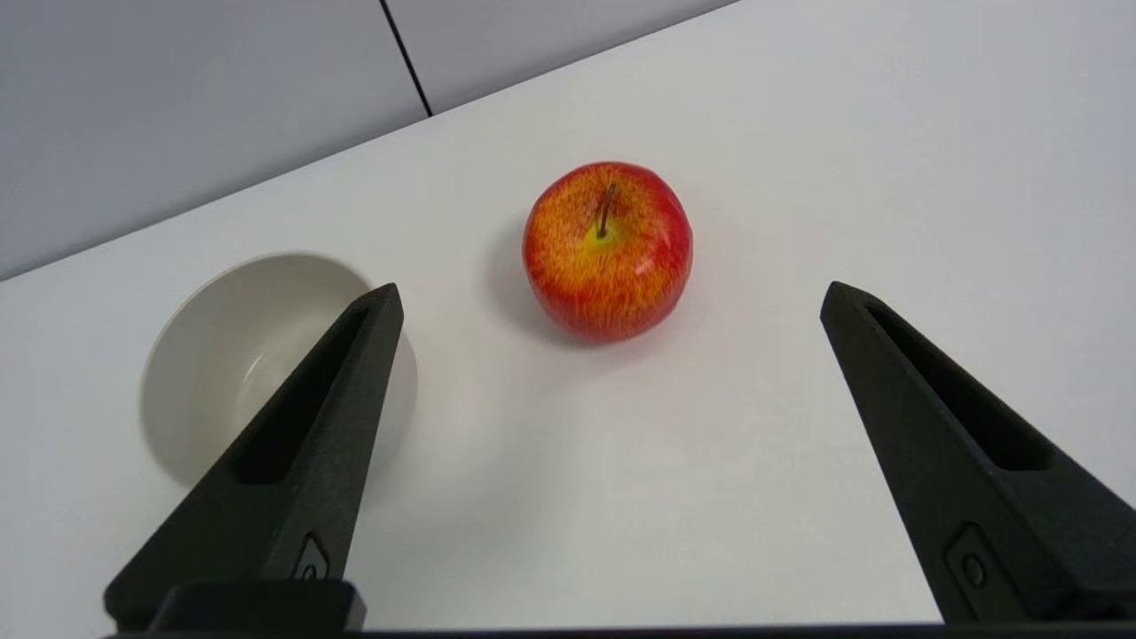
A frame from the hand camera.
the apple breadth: 0.074m
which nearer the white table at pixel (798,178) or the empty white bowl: the empty white bowl
